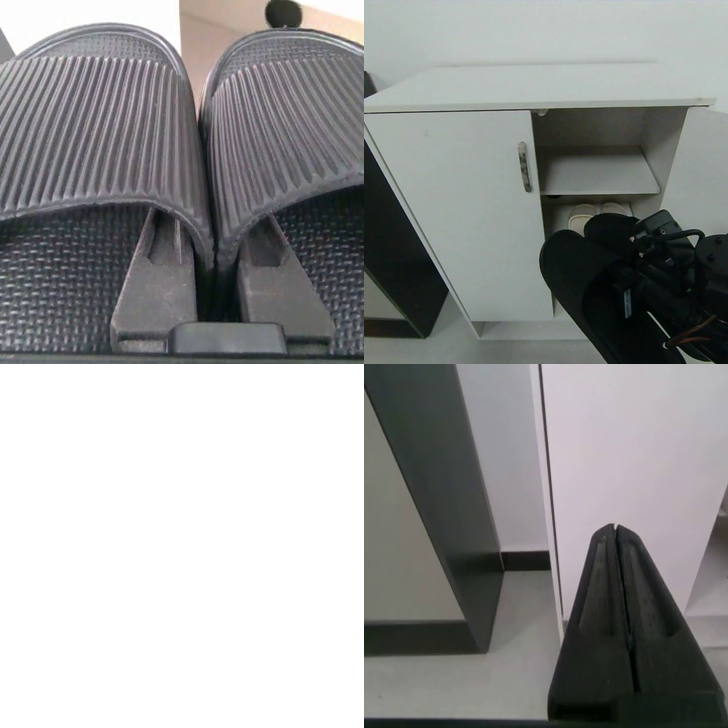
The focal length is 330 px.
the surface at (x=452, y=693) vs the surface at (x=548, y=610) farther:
The surface at (x=548, y=610)
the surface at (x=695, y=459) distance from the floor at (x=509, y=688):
642 mm
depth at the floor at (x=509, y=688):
790 mm
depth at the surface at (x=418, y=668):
848 mm
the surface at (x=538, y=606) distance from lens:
941 mm
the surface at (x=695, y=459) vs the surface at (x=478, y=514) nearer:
The surface at (x=695, y=459)
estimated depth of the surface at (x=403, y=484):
521 mm
